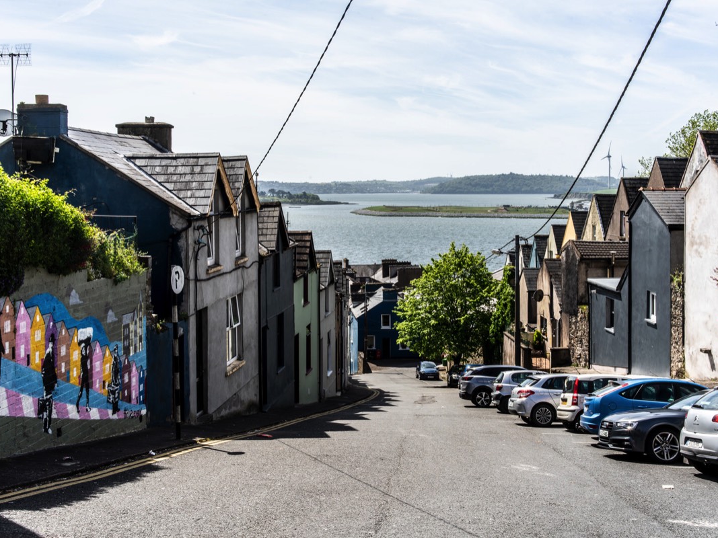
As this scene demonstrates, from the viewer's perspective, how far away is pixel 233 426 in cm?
1969

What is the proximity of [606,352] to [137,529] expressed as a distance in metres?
29.7

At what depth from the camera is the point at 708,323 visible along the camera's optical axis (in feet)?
82.5

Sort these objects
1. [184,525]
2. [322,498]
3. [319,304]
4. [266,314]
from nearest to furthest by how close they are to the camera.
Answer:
[184,525] → [322,498] → [266,314] → [319,304]

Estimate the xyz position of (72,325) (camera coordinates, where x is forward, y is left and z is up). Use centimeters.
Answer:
(1426, 486, -95)

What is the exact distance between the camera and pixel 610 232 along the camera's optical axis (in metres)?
48.0

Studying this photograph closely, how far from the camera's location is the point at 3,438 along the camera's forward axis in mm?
11982

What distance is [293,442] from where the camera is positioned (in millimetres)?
16462

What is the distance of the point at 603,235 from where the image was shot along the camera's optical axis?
4907 centimetres

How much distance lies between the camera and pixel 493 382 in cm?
3218

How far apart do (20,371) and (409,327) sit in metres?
47.9

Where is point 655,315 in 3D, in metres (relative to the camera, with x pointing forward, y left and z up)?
(29.79, -10.44, -1.63)

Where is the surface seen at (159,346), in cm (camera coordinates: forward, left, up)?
(1792, 425, -164)

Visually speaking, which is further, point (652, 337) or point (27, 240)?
point (652, 337)

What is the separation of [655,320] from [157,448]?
20496 mm

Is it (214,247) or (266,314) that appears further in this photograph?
(266,314)

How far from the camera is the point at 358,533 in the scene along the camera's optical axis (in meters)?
8.74

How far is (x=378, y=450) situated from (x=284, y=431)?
4246 mm

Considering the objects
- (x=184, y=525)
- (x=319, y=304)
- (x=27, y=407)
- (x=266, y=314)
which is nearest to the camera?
(x=184, y=525)

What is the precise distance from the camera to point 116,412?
16.1 meters

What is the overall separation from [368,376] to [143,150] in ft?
151

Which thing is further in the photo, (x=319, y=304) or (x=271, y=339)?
(x=319, y=304)

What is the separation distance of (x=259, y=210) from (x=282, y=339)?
5.75 metres
